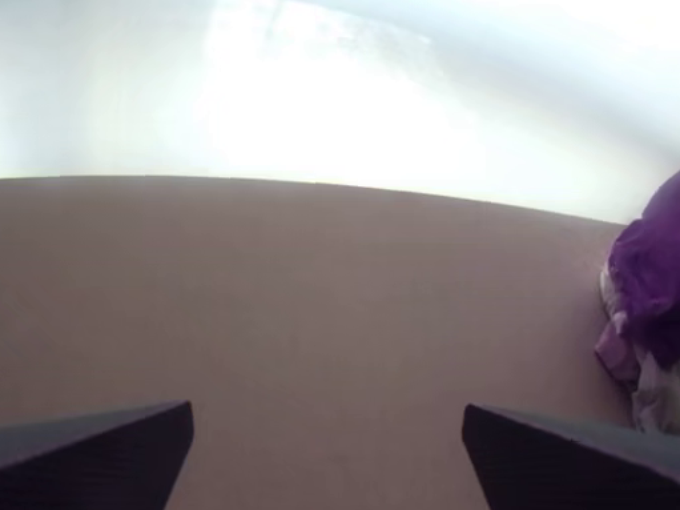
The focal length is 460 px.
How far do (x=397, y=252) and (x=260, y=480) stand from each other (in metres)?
0.301

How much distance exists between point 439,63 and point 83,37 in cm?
47.0

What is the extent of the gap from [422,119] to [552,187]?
409 mm

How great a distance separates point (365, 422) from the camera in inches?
15.68

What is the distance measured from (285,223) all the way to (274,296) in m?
0.094

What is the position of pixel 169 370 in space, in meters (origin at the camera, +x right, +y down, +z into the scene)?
(-0.143, 0.095, 0.358)

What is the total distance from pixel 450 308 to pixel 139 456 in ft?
1.548

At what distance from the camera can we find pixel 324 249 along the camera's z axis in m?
0.494

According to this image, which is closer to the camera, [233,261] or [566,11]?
[233,261]

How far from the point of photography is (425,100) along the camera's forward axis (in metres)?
0.661

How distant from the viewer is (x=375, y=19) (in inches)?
20.86

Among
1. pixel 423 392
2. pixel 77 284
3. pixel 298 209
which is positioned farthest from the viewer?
pixel 298 209

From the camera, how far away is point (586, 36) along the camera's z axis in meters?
0.596

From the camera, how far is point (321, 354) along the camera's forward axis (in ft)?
1.382

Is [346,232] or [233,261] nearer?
[233,261]

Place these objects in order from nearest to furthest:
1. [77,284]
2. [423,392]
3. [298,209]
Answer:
[77,284] < [423,392] < [298,209]

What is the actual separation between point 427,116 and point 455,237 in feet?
0.716

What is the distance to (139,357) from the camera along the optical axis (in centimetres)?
35.3

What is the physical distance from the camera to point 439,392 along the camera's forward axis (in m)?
0.447

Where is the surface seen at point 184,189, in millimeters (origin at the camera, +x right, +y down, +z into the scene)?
(-165, -72, 469)

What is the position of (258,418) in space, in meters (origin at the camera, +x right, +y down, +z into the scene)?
(-0.068, 0.137, 0.363)

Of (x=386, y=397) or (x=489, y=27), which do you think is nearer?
(x=386, y=397)

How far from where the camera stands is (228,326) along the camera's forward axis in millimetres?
401
